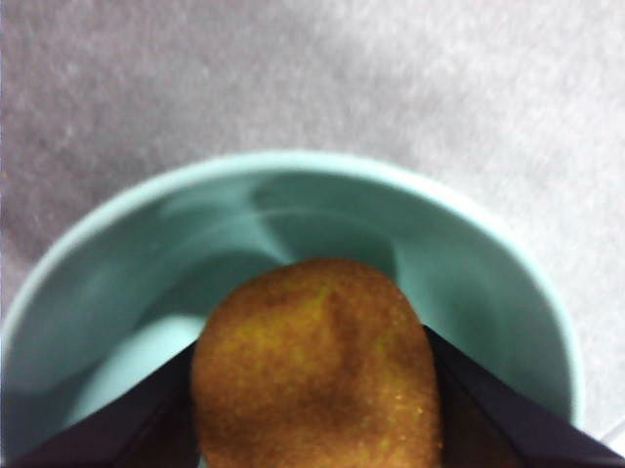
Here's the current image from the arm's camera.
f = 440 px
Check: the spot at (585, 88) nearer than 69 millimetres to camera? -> No.
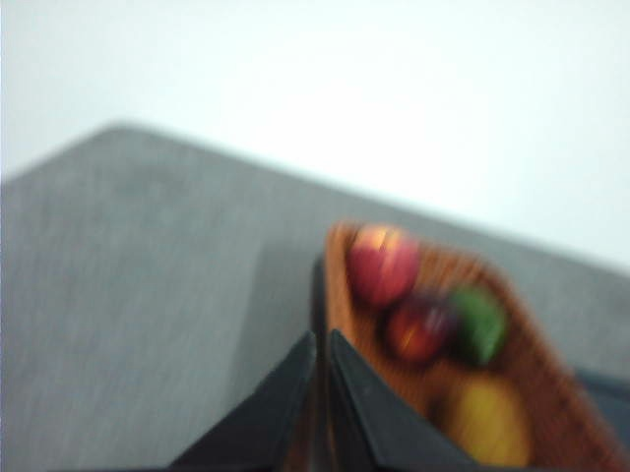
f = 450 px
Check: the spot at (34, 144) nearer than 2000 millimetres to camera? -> Yes.
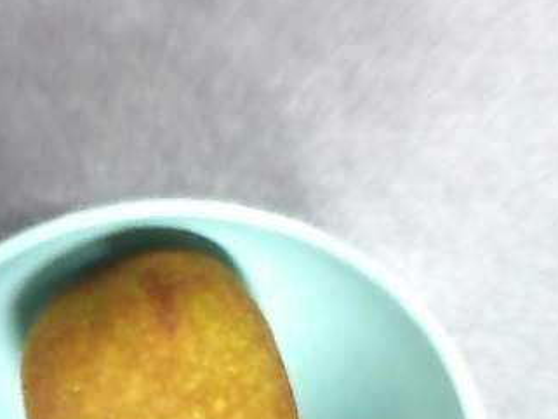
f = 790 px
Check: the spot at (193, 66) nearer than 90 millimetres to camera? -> No.
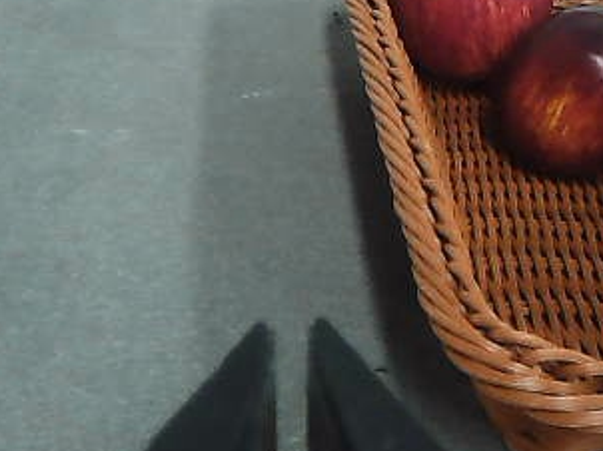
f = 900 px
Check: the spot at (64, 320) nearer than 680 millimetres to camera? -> Yes.
